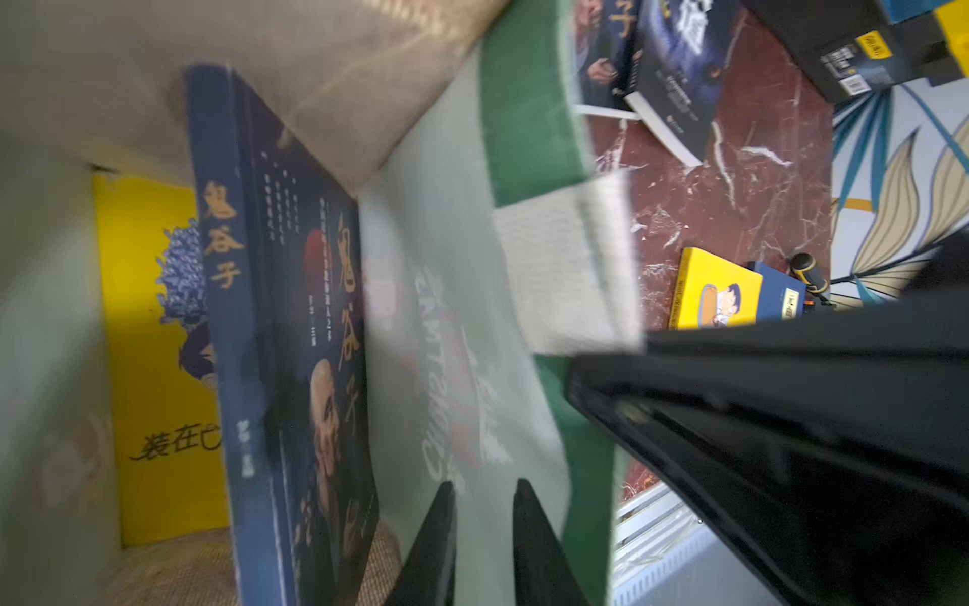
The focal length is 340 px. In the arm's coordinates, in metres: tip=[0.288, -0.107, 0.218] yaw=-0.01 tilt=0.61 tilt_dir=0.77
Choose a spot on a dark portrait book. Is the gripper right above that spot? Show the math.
Dark portrait book: at (277, 215)
Going straight down, the gripper lands at: (385, 371)
Offset right in the picture ≈ -0.053 m
Offset up in the picture ≈ 0.078 m
Picture right, in the arm's axes = (cos(yaw), sin(yaw)) = (cos(-0.01), sin(-0.01)) = (1.000, -0.010)
Picture up, in the arm's axes = (-sin(yaw), cos(yaw)) = (0.010, 1.000)
Move = offset right × picture right + offset up × picture up = -0.053 × (1.000, -0.010) + 0.078 × (0.010, 1.000) = (-0.052, 0.079) m
Target = tip + move = (0.288, -0.107) + (-0.052, 0.079) = (0.236, -0.028) m
Length of the move = √((-0.052)² + 0.079²) = 0.095 m
Lined up (within 0.02 m)? 0.095 ≥ 0.02, so no
